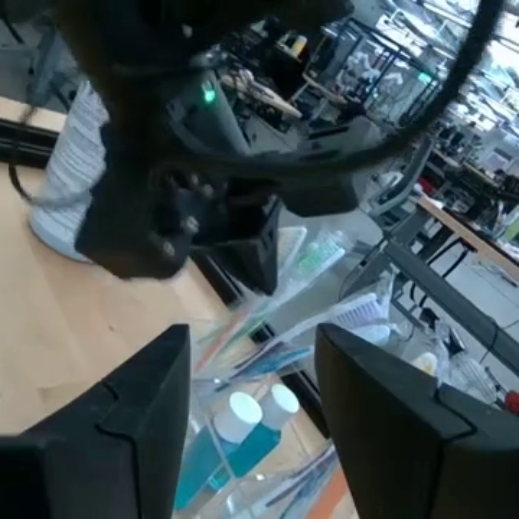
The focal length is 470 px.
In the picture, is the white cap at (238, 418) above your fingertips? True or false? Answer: False.
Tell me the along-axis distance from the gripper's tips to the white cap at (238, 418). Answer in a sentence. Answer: The remaining forward travel before the fingers are even with the white cap at (238, 418) is 0.123 metres.
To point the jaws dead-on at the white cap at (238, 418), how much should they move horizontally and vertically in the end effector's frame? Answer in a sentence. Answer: Aligning the claw with the white cap at (238, 418) in gripper coordinates takes 0.007 metres to the right and 0.122 metres down.
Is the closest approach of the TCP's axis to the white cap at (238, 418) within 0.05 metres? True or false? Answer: false
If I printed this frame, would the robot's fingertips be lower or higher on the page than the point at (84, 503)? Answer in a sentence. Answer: The robot's fingertips are higher in the frame.
